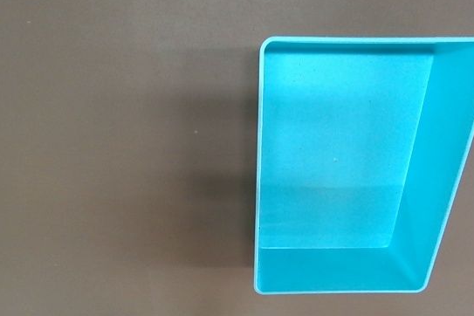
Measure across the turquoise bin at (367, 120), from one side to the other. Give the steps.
Real size ≈ 25.4 cm
Opposite edges: (258, 165), (463, 166)
Apparent size = √((463 − 258)² + (166 − 165)²) = 205 px
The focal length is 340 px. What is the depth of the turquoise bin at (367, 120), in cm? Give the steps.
Distance from the camera = focal length × real size / apparent size = 340 × 25.4 / 205 = 42.1 cm
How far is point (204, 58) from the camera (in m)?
0.428
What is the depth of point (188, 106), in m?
0.454
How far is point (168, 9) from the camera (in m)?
0.404
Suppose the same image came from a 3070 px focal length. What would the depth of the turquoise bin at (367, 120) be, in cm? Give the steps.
Distance from the camera = focal length × real size / apparent size = 3070 × 25.4 / 205 = 380.4 cm
